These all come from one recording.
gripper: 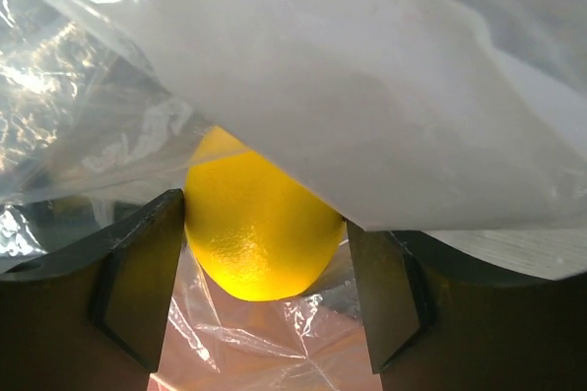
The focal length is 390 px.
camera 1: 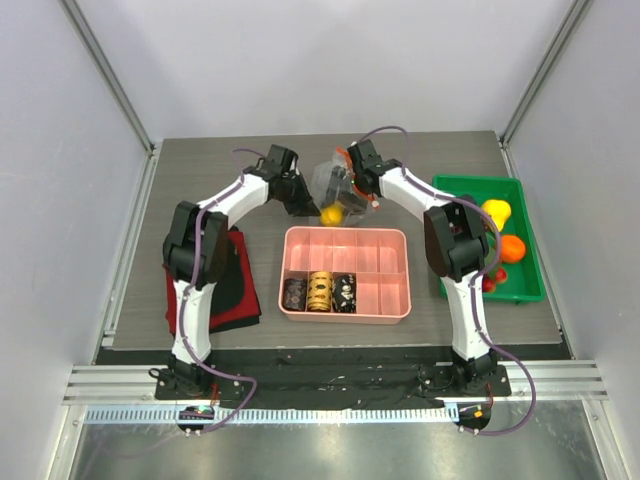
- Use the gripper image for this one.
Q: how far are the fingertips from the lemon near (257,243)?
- about 1.8 centimeters
